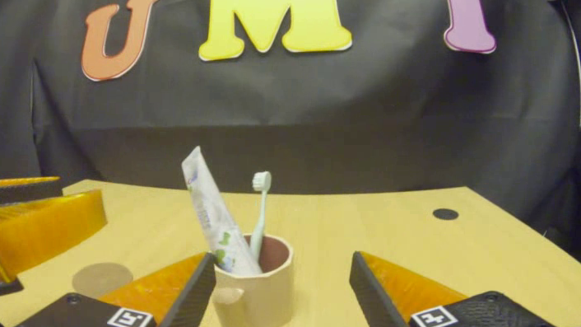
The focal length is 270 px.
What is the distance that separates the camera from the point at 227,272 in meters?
0.188

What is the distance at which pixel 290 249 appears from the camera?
21.7 centimetres

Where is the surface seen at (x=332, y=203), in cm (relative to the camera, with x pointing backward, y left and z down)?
(-52.6, -8.6, 9.4)

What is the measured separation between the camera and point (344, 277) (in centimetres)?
29.4

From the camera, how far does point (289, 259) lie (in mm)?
202

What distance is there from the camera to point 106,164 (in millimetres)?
628

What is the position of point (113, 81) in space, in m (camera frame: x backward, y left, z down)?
(-0.571, 0.486, -0.248)

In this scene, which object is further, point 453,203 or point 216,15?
point 216,15

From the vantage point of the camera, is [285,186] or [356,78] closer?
[356,78]

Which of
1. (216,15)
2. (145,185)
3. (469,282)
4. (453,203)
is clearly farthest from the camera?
(145,185)

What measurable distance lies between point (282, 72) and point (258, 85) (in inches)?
2.42

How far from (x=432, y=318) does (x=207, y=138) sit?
0.577 metres

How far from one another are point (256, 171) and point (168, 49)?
16.21 inches

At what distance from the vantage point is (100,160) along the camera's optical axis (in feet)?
2.054

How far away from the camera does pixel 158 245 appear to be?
35.2 centimetres

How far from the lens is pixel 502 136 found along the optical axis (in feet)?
1.557

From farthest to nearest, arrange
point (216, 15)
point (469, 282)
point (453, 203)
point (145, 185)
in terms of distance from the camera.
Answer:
point (145, 185), point (216, 15), point (453, 203), point (469, 282)

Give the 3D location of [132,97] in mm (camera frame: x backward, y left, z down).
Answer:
(-574, 411, -187)

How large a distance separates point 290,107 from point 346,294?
1.374ft

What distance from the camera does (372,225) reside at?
42.4 cm

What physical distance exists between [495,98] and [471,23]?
0.202m

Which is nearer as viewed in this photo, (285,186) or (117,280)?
(117,280)

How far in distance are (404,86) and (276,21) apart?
0.327m
